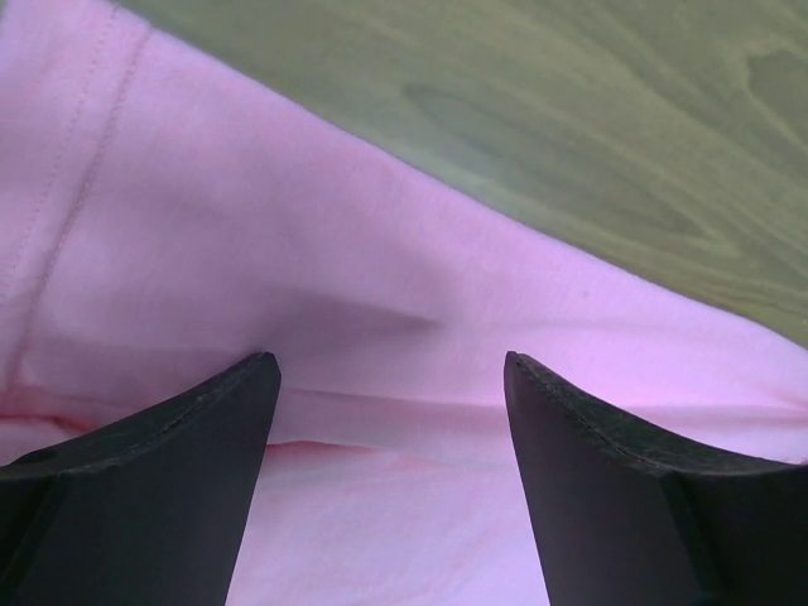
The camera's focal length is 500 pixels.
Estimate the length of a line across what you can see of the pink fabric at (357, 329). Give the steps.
True size ≈ 15.0 cm
Edge pixels: (233, 580), (432, 180)
Apparent size = sqrt((432 - 233)^2 + (580 - 180)^2) = 447 px
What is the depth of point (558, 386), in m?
0.11
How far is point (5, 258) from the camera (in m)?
0.12
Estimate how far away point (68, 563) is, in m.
0.06
